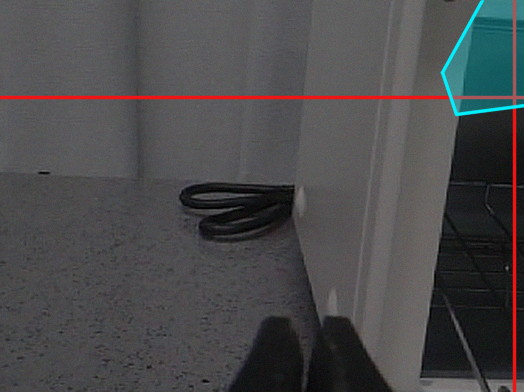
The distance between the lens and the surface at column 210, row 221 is 21 inches.
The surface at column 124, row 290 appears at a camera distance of 17 inches.
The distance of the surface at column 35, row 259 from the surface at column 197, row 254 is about 4 inches.
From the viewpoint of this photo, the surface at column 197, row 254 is 19 inches away.
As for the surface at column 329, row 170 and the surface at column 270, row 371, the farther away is the surface at column 329, row 170.
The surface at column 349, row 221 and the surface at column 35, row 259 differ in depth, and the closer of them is the surface at column 349, row 221.
